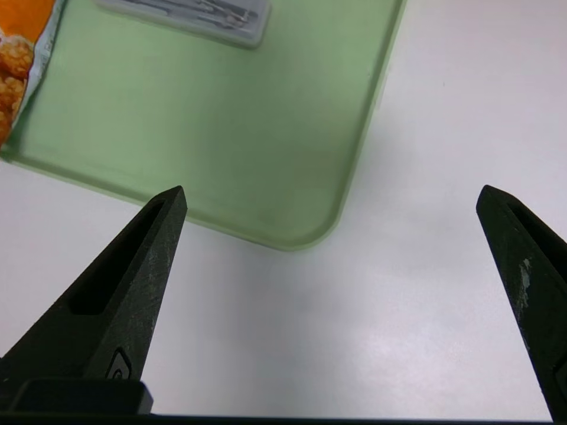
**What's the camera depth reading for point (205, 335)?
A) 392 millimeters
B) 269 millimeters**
B

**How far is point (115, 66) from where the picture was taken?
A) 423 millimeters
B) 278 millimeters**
B

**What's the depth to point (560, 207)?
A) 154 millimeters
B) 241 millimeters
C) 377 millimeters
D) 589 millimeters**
B

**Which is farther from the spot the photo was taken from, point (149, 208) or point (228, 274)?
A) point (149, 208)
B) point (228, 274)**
B

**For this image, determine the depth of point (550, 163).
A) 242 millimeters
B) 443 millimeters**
A

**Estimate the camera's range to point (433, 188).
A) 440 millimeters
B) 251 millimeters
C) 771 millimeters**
B

